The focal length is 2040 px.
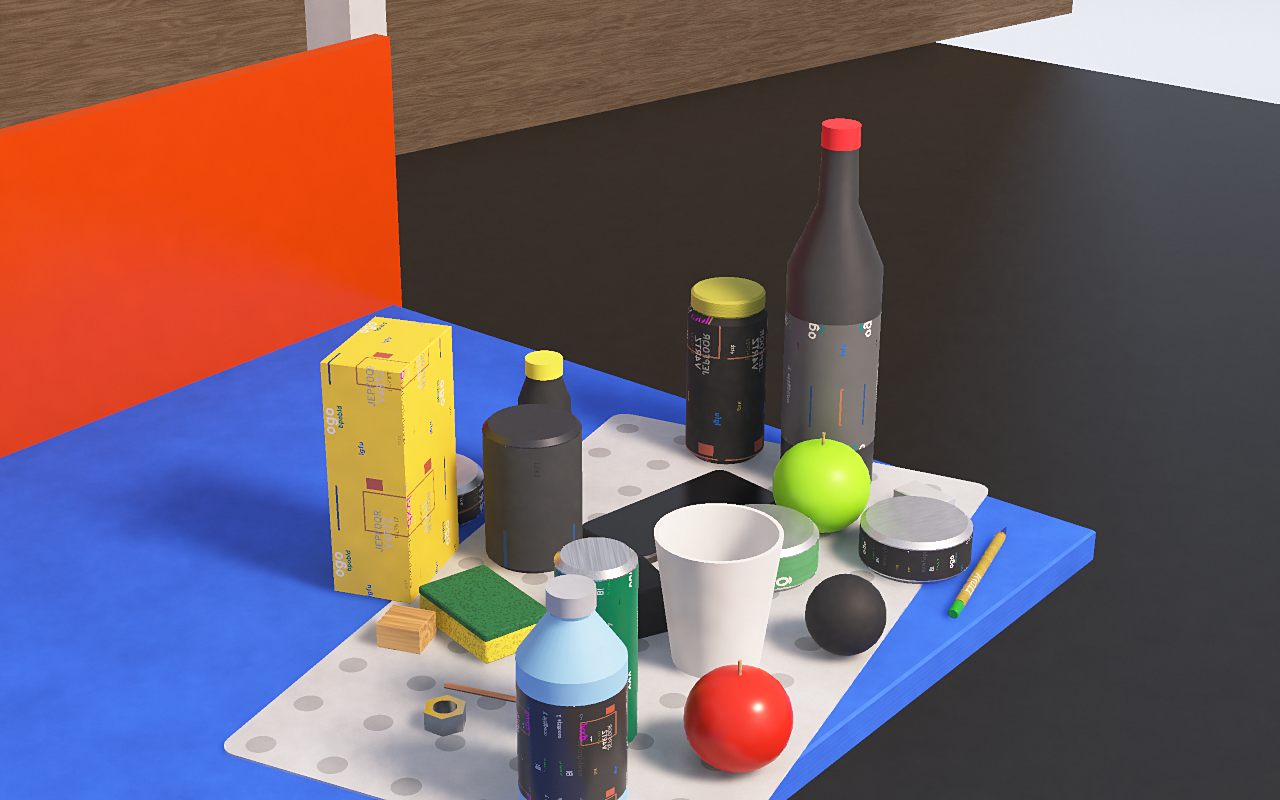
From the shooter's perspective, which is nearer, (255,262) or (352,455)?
(352,455)

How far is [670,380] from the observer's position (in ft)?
13.008

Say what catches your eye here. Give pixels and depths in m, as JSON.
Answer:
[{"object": "pen", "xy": [977, 574], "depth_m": 1.522}, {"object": "jar", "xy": [726, 370], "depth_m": 1.668}]

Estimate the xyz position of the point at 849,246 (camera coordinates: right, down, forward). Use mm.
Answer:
(162, -119, 1577)

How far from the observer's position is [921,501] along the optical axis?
5.145 ft

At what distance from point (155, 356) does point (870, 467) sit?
64.7cm

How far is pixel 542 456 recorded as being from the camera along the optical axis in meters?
1.491

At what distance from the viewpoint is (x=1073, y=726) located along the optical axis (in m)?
2.850

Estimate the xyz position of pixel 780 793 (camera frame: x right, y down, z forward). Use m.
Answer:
(0.090, 0.252, 1.307)

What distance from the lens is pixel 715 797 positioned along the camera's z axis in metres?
1.269

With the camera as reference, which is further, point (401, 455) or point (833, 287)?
point (833, 287)

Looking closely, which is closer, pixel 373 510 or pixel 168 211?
pixel 373 510

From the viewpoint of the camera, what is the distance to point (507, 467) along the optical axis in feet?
4.913

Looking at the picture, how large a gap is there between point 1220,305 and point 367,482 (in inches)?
127.36

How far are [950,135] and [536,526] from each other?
4.178 m

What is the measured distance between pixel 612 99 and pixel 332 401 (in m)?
4.356

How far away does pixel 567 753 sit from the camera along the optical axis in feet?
3.971

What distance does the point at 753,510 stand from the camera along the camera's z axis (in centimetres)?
141.5
